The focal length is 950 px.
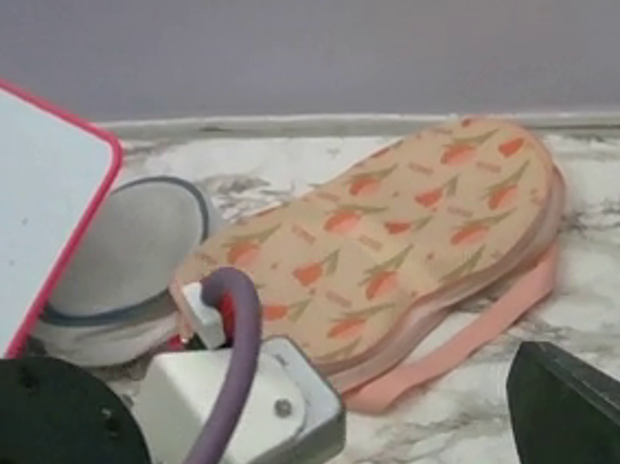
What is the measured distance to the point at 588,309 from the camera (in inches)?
26.21

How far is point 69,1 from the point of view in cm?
96.0

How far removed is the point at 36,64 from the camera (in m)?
1.044

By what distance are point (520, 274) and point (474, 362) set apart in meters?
0.079

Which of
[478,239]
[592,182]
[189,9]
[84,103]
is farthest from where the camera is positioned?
[84,103]

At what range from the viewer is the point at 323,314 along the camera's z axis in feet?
2.313

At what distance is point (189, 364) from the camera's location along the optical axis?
31.3 centimetres

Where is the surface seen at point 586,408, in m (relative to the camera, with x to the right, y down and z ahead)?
(0.033, 0.021, 0.117)

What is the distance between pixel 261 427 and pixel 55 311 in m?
0.495

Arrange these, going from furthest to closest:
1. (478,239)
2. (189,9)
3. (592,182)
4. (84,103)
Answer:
(84,103) → (189,9) → (592,182) → (478,239)

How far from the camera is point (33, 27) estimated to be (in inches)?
39.57

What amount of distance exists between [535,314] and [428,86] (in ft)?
0.949

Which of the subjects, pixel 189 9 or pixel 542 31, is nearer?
pixel 542 31

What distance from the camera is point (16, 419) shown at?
233mm

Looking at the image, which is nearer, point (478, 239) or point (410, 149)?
point (478, 239)

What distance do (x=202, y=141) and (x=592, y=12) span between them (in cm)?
40.1

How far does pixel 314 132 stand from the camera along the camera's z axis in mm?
931

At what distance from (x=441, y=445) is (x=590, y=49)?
377 millimetres

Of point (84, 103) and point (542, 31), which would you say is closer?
point (542, 31)

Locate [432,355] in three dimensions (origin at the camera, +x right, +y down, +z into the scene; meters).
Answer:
(0.084, 0.086, 0.665)

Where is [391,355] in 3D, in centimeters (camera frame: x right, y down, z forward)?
(5.6, 8.7, 66.7)

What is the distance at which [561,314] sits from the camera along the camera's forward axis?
0.667 m

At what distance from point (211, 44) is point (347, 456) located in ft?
1.551
